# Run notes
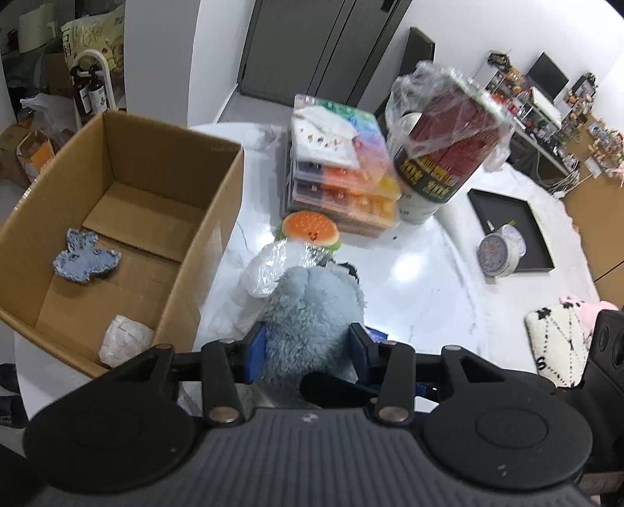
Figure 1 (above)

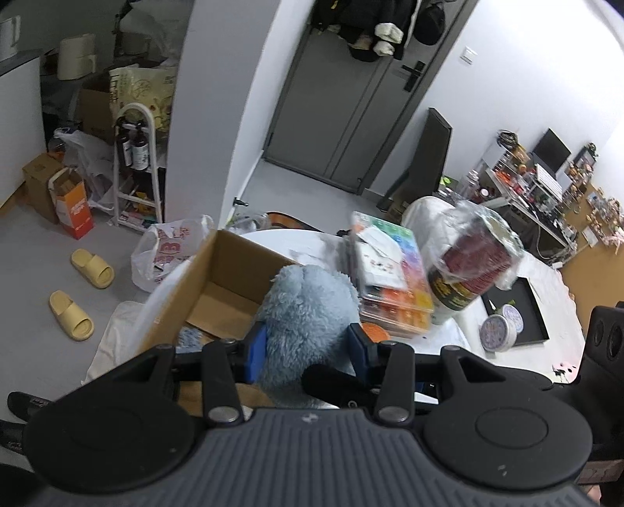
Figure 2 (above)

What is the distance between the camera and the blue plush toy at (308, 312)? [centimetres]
Around 15 cm.
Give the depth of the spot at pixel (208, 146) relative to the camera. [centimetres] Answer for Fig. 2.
It's 89 cm away.
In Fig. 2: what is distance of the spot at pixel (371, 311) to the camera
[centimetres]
Roughly 40 cm.
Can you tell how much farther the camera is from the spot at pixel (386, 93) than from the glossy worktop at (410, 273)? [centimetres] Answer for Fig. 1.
The spot at pixel (386, 93) is farther by 124 cm.
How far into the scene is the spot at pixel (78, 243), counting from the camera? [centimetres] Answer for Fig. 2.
Roughly 101 cm.
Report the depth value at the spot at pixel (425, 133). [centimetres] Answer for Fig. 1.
Depth: 28 cm.
